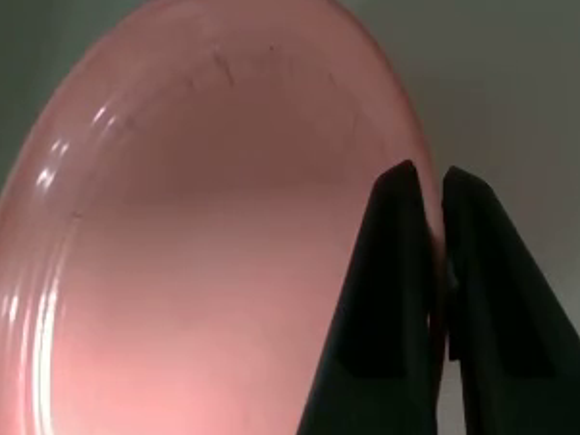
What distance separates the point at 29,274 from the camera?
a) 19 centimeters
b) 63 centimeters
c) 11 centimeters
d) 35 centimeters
a) 19 centimeters
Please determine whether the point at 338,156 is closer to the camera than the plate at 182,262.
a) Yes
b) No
a) Yes
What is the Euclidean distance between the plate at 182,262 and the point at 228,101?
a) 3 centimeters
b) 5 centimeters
b) 5 centimeters
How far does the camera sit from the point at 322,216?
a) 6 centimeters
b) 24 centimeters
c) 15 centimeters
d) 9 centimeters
c) 15 centimeters
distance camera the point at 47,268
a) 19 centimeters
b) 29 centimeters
a) 19 centimeters
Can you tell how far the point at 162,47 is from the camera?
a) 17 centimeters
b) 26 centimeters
a) 17 centimeters
